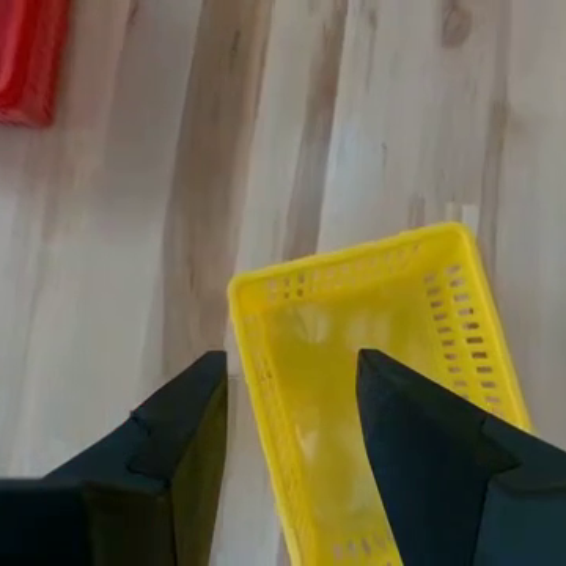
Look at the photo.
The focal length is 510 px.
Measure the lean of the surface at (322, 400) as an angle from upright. 87°
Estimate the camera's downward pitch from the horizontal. 83°
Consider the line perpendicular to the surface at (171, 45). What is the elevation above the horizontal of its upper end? 90°
